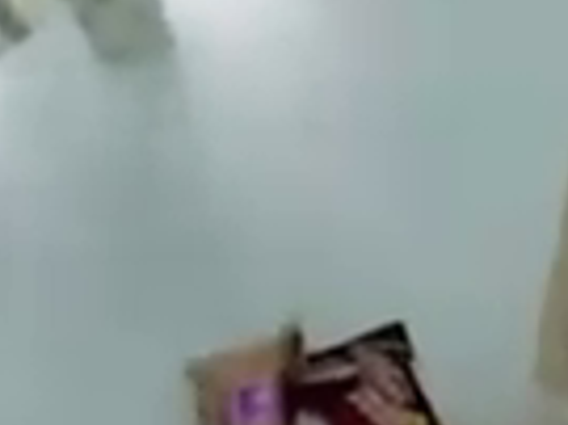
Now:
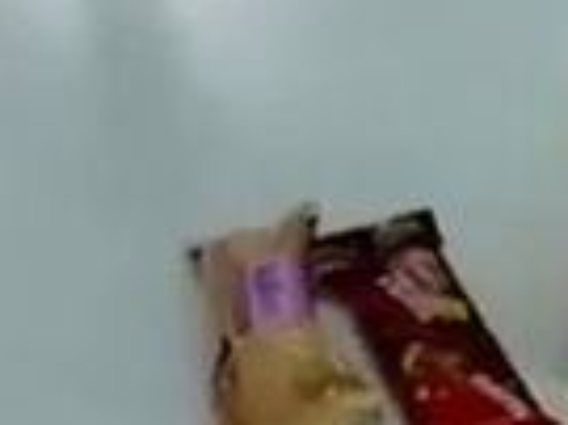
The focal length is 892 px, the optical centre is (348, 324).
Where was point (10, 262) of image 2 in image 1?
[33, 384]
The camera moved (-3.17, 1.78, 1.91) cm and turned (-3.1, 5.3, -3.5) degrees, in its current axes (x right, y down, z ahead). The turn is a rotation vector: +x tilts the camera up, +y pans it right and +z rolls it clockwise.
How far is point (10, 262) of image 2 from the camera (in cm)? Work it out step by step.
Same point in image 1: (33, 384)
Lens distortion: too large to triangulate
Estimated depth ≈ 27.6 cm
